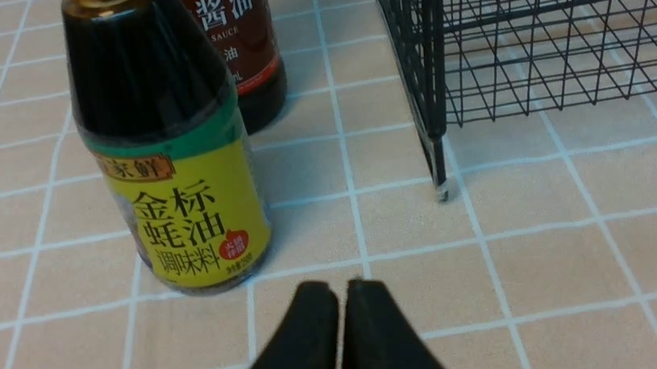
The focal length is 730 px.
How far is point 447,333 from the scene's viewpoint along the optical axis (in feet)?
0.897

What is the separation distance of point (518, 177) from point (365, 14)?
0.163 m

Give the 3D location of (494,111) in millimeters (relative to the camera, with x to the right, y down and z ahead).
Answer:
(82, -36, 357)

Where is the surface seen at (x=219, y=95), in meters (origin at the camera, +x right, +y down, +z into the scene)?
(-0.037, -0.030, 0.245)

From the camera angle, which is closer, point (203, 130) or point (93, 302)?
point (203, 130)

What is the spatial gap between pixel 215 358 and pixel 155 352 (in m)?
0.024

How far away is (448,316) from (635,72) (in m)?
0.178

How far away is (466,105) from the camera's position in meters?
0.366

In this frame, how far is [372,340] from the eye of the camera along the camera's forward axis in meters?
0.094

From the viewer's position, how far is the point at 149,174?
24.6 cm

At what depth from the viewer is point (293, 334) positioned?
9.6 centimetres

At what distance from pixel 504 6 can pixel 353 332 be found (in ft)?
1.182

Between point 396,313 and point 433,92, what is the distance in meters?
0.187

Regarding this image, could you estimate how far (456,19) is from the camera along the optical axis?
416 millimetres

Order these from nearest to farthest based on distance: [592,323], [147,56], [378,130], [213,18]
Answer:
1. [147,56]
2. [592,323]
3. [213,18]
4. [378,130]

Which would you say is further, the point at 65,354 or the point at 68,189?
the point at 68,189

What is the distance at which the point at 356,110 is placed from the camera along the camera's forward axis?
1.226 feet

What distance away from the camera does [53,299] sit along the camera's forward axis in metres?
0.308

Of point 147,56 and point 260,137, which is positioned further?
point 260,137

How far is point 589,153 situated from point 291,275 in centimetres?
14.6

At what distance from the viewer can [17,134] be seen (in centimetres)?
39.3

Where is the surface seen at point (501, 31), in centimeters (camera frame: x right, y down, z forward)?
(9.7, -8.6, 40.6)

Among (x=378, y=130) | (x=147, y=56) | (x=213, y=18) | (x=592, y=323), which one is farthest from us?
(x=378, y=130)
